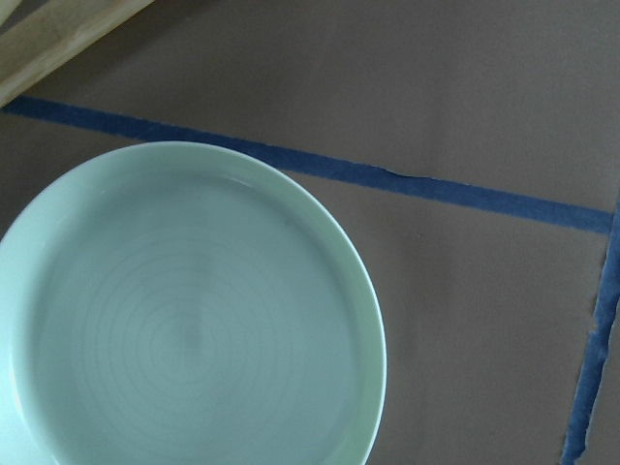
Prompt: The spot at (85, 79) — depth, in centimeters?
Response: Roughly 22.2 centimeters.

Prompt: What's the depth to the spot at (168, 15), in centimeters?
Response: The spot at (168, 15) sits about 21.8 centimeters away.

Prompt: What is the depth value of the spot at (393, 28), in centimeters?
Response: Roughly 20.5 centimeters from the viewpoint.

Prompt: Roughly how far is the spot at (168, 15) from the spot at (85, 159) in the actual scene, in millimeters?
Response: About 81 millimeters, straight-line.

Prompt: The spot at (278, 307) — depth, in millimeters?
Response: It's about 203 millimeters away.

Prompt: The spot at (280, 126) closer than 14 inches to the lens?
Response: yes

